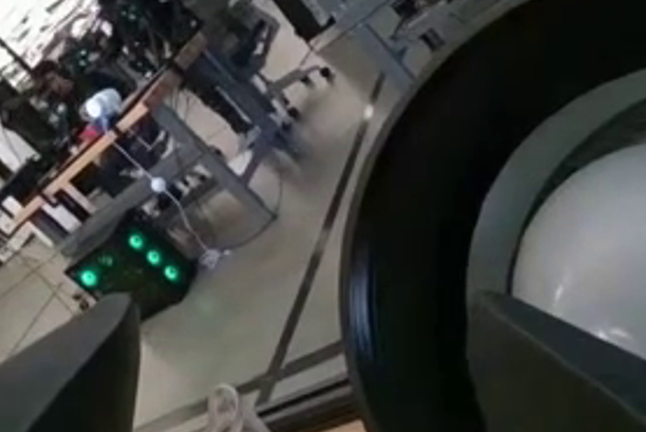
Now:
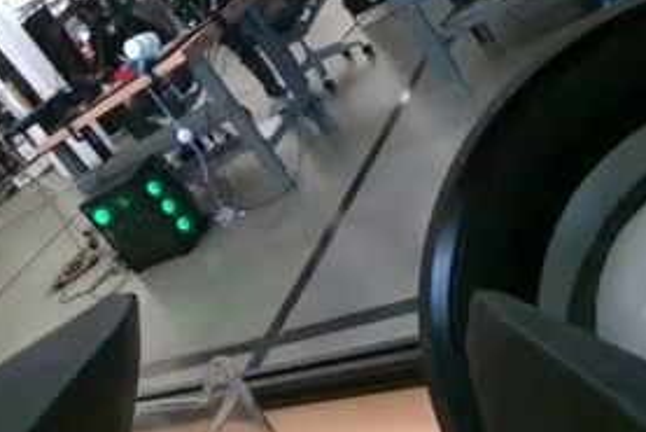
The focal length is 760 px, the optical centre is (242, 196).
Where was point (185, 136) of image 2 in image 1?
[159, 185]
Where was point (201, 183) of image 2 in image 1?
[183, 229]
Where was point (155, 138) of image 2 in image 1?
[130, 192]
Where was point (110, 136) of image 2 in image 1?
[86, 196]
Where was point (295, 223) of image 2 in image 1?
[281, 254]
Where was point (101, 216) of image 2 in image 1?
[88, 277]
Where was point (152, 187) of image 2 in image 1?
[135, 241]
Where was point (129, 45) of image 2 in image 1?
[90, 104]
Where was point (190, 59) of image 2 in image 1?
[151, 109]
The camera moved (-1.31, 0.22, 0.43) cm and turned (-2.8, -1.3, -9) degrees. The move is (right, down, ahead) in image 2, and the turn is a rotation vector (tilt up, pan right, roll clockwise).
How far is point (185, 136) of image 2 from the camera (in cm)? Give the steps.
In image 1: (159, 185)
Lens distortion: small
Corrected for the turn = (159, 185) rotated by (2.8, 1.3, 9) degrees = (182, 136)
Shift in x = 182 - 185 = -3 px, too small to triangulate
Depth: about 361.6 cm
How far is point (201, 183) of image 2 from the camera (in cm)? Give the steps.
In image 1: (183, 229)
Lens distortion: small
Corrected for the turn = (183, 229) rotated by (2.8, 1.3, 9) degrees = (199, 184)
Shift in x = 199 - 201 = -2 px, too small to triangulate
Depth: about 381.3 cm
